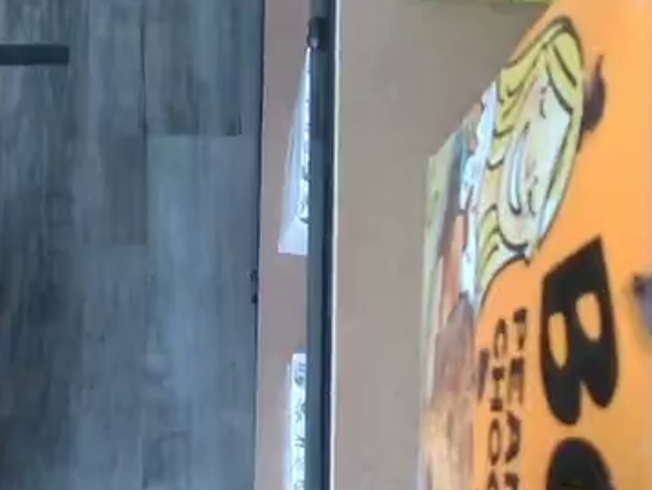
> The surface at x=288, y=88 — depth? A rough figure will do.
0.96 m
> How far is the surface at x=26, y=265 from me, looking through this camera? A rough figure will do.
1.00 m
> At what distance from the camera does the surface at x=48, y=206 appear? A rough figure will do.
1.01 m
